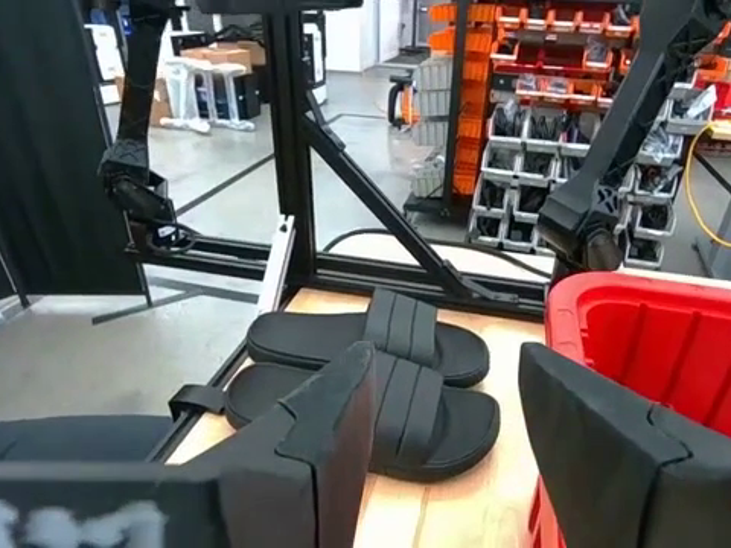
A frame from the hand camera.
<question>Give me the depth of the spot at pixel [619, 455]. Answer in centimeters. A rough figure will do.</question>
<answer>6</answer>
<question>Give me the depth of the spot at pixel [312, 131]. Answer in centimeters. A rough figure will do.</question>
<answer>57</answer>
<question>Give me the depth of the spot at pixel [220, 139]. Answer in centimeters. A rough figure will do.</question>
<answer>421</answer>
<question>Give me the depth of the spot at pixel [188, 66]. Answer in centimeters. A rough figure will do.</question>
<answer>412</answer>
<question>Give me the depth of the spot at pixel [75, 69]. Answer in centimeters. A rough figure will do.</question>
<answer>172</answer>
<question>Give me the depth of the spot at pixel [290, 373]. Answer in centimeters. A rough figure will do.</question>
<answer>50</answer>
